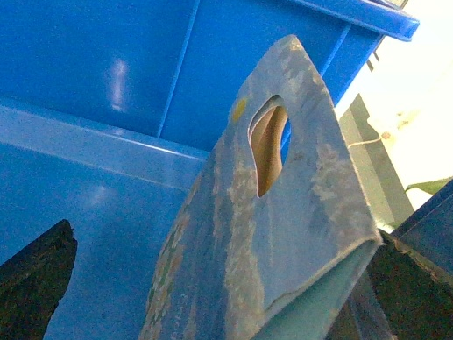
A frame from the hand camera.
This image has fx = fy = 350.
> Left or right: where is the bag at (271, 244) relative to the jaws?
Right.
